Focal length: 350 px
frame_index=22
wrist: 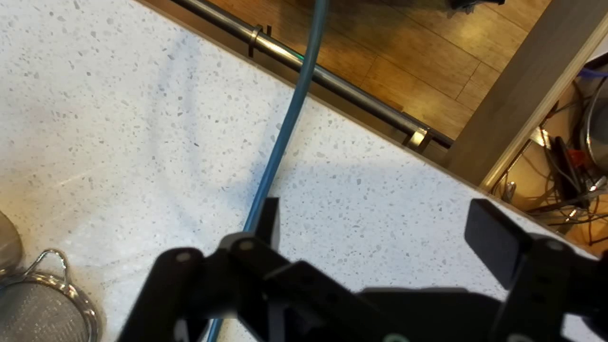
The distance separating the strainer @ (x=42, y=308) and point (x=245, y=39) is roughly 31 centimeters.
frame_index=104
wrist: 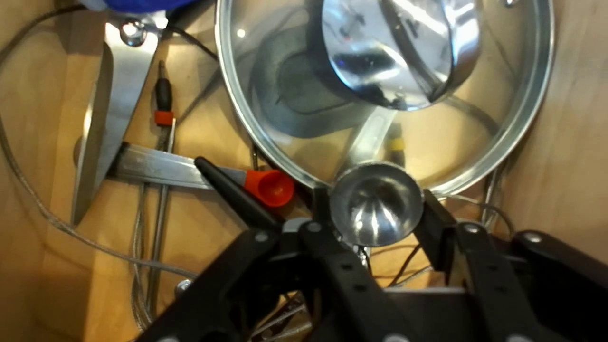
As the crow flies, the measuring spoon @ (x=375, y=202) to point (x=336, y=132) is 5 centimeters.
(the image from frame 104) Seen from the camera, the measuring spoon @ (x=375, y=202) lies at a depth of 15 centimeters.
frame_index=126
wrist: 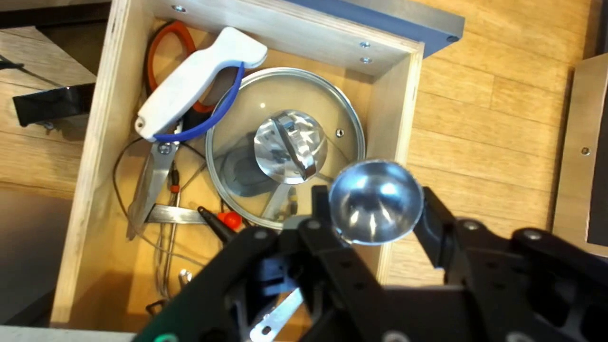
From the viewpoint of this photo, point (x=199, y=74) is 33 centimeters away.
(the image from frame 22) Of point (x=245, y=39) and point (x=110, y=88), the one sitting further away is point (x=245, y=39).
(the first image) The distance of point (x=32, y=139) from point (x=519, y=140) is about 41 centimeters.
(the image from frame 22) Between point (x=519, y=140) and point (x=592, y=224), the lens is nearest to point (x=519, y=140).
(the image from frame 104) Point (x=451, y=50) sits 13 centimeters from the camera.
